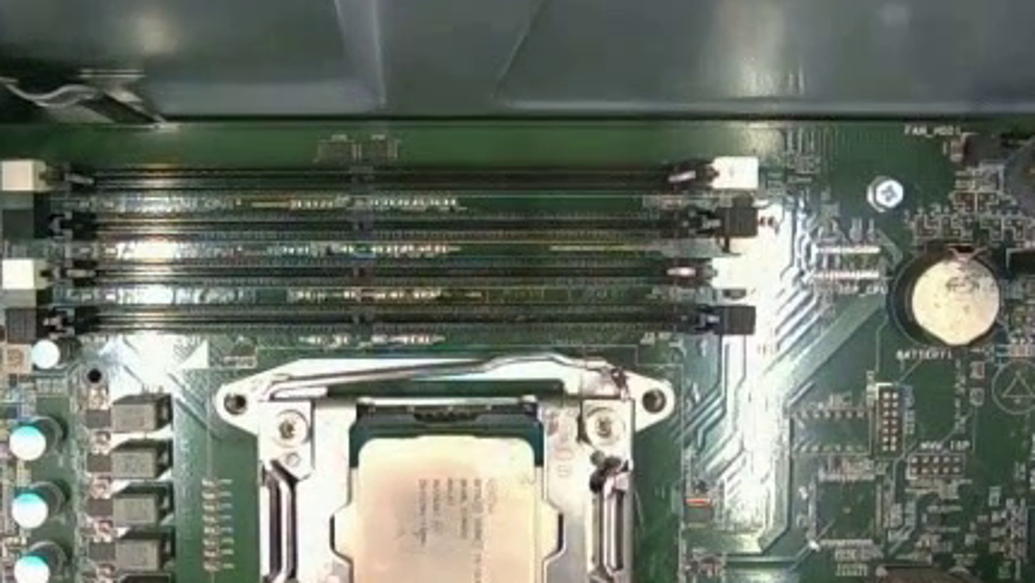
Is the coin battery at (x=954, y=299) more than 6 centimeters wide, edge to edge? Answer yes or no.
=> No.
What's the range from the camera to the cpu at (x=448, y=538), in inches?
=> ~8.3 inches.
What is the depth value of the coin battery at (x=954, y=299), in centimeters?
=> ~21.2 centimeters.
